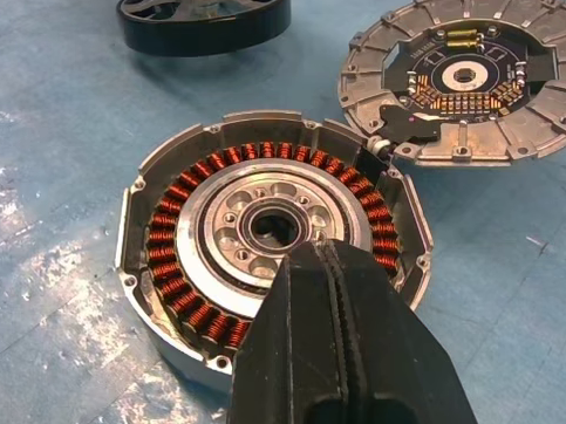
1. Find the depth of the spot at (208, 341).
Around 130 millimeters.
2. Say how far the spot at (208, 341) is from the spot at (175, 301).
Around 15 millimeters.
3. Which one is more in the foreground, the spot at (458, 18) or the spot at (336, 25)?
The spot at (458, 18).
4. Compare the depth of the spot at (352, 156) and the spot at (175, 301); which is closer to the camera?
The spot at (175, 301).
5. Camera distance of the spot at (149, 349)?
Around 151 millimeters.
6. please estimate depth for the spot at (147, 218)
Around 150 millimeters.
